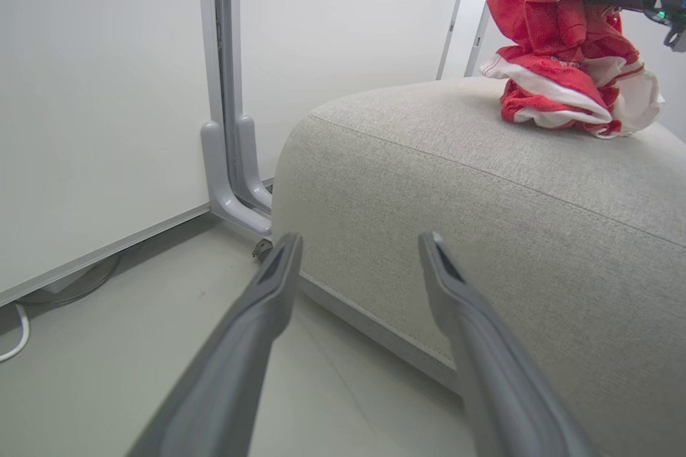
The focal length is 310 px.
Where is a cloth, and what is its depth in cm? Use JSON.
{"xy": [582, 84], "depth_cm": 29.4}
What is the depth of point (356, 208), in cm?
34.3
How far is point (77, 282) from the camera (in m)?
0.501
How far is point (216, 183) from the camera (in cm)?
62.9
